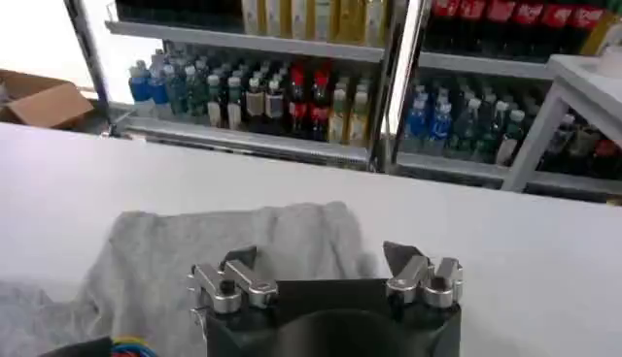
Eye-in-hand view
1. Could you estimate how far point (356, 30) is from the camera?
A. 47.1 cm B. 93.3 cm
B
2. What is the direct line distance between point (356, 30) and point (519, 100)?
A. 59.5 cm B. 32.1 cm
A
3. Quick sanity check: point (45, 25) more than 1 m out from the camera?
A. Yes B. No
A
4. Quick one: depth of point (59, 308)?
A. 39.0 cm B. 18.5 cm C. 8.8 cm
B
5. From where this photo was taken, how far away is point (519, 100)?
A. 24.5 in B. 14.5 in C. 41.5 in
C
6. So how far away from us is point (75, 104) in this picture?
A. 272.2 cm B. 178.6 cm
B
